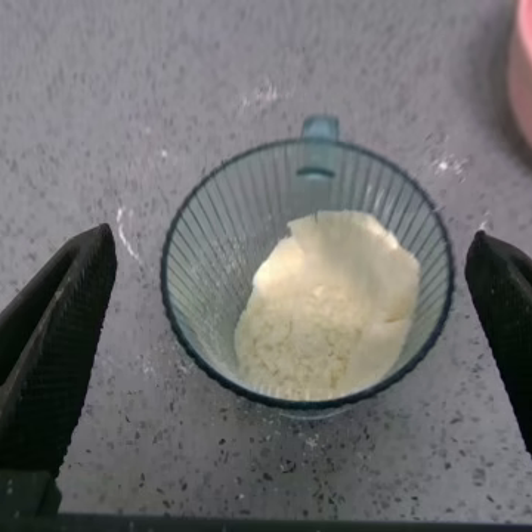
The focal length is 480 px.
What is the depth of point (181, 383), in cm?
23.7
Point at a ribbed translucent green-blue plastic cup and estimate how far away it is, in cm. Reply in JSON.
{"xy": [311, 175], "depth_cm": 16.5}
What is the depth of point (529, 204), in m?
0.254
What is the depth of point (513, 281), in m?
0.101
